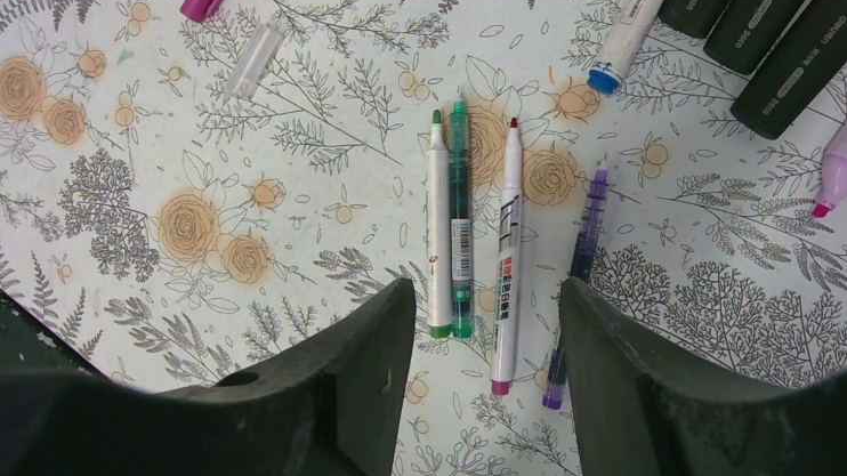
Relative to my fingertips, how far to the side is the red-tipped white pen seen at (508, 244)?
0.010 m right
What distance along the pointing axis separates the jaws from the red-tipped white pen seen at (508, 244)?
Roughly 0.064 m
